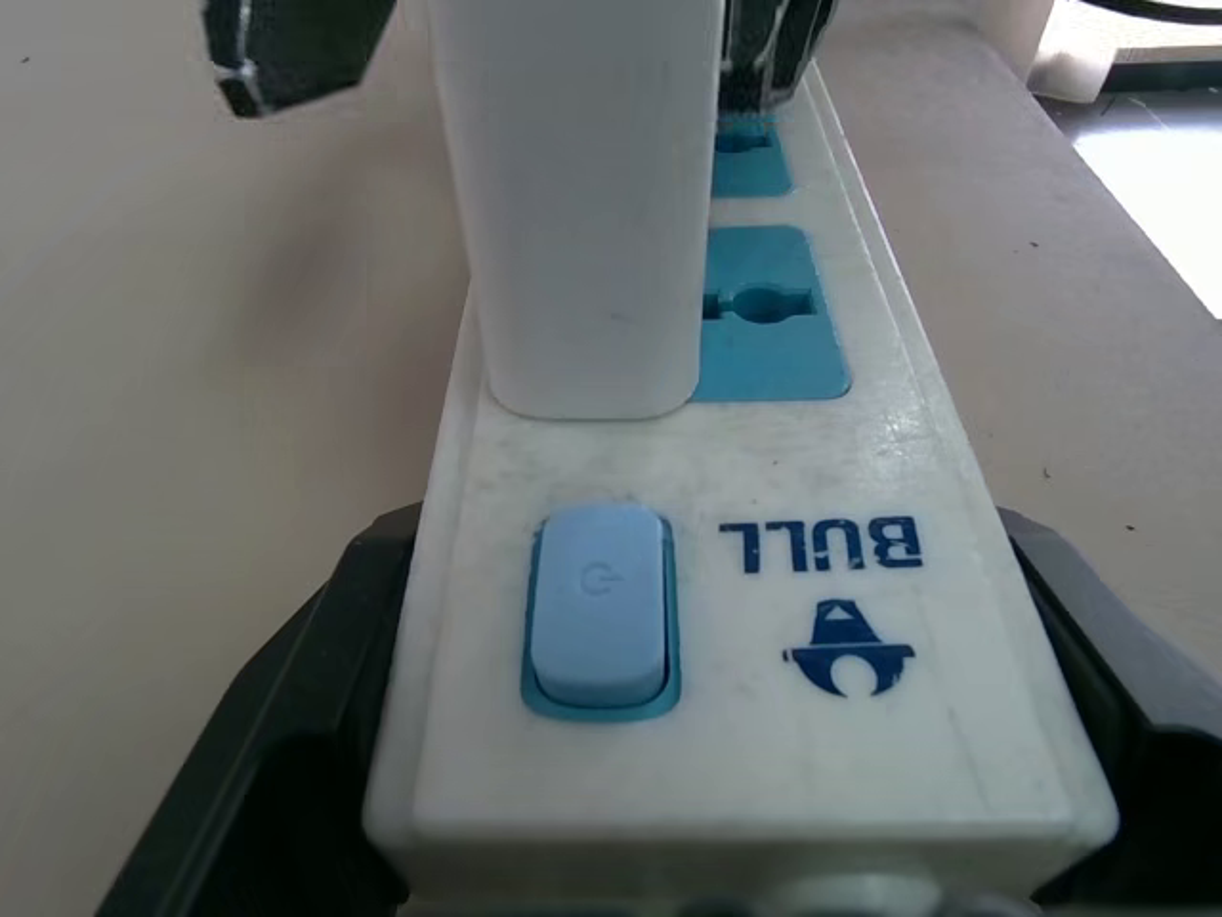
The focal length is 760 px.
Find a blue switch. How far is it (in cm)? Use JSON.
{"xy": [602, 606], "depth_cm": 6.3}
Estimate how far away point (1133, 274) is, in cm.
15.3
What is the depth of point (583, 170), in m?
0.063
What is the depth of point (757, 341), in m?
0.088
